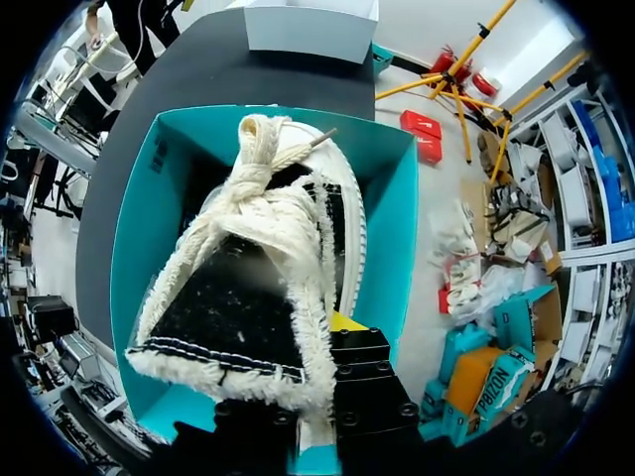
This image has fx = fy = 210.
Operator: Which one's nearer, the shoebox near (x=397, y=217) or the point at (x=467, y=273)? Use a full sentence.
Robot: For the shoebox near (x=397, y=217) versus the point at (x=467, y=273), closer to the camera is the shoebox near (x=397, y=217).
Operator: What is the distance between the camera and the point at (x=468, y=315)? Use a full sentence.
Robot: By my estimate, the point at (x=468, y=315) is 95.2 cm from the camera.
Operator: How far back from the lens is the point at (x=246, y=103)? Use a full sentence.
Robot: From where the picture was taken, the point at (x=246, y=103) is about 33.4 cm away.
